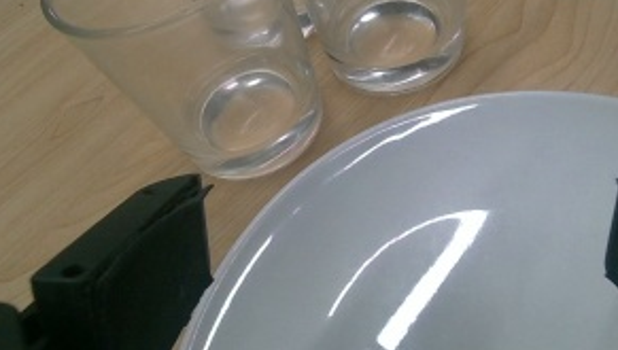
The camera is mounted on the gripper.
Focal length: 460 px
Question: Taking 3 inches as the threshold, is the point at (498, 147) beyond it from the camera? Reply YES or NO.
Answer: YES

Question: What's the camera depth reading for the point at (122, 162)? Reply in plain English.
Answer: It's roughly 8.7 inches from the lens.

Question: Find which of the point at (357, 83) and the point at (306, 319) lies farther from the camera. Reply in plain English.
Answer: That would be the point at (357, 83).

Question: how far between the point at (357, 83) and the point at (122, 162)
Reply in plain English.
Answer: Approximately 4.5 inches.

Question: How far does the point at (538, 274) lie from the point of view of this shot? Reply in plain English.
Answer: The point at (538, 274) sits about 5.4 inches away.

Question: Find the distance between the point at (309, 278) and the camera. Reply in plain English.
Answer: Maybe 5.9 inches.

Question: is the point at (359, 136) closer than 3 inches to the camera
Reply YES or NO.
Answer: NO

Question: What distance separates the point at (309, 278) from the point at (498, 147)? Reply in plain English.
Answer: Roughly 3.1 inches in a straight line.

